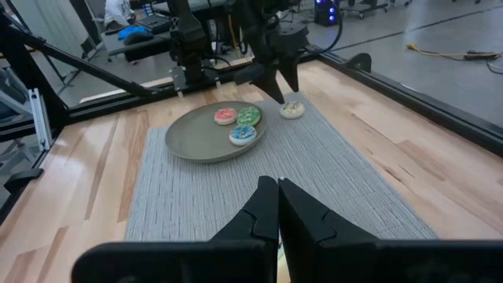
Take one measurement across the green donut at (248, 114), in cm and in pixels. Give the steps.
Actual size: about 4.5 cm
Opposite edges: (237, 115), (260, 115)
Size in pixels = 260 - 237 = 23 px
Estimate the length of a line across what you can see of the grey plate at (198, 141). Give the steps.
Actual size: about 19.3 cm
Opposite edges: (166, 145), (265, 120)
Size in pixels = sqrt((265 - 166)^2 + (145 - 120)^2) = 102 px
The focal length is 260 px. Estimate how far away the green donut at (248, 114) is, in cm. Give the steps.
Distance from the camera = focal length * actual size / size in pixels = 260 * 4.5 / 23 = 50.9 cm
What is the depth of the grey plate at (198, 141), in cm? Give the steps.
Distance from the camera = focal length * actual size / size in pixels = 260 * 19.3 / 102 = 49.2 cm
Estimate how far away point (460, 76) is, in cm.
238.0
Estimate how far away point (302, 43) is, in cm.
46.8
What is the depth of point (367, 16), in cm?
452.7
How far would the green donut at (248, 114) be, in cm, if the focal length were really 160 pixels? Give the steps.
Distance from the camera = focal length * actual size / size in pixels = 160 * 4.5 / 23 = 31.3 cm
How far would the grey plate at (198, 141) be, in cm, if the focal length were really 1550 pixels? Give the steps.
Distance from the camera = focal length * actual size / size in pixels = 1550 * 19.3 / 102 = 293.3 cm
